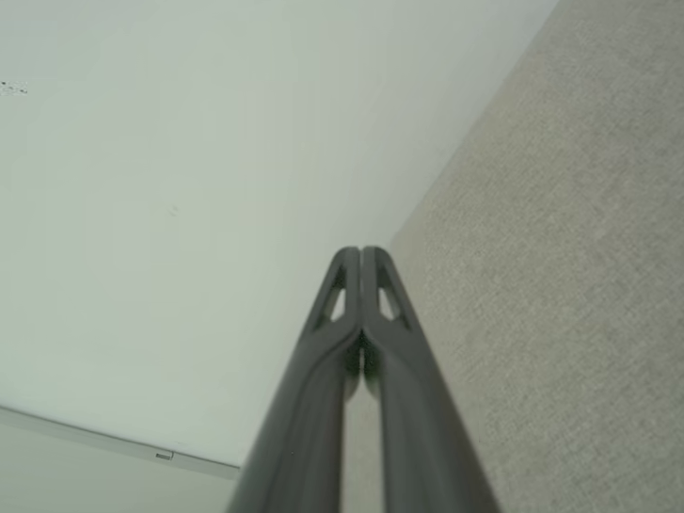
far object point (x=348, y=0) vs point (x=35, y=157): point (x=35, y=157)
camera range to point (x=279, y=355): 891 mm
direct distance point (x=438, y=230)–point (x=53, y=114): 569 mm
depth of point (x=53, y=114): 634 mm
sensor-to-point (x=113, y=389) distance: 977 mm
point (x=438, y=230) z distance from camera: 386 mm
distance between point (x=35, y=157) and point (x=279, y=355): 516 mm
